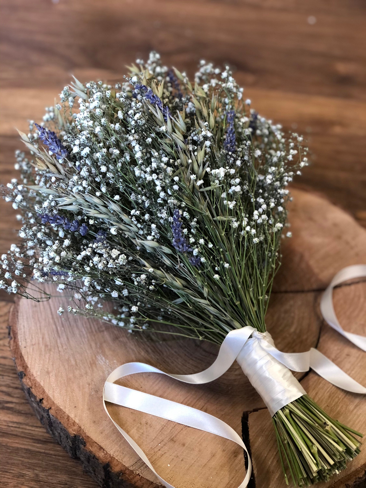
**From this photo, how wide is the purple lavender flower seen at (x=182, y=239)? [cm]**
1.1

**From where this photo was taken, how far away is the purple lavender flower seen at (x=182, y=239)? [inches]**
19.6

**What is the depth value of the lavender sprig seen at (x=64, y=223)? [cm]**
53.0

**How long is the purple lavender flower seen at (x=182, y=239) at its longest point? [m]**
0.045

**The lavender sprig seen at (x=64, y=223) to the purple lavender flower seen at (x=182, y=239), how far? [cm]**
10.5

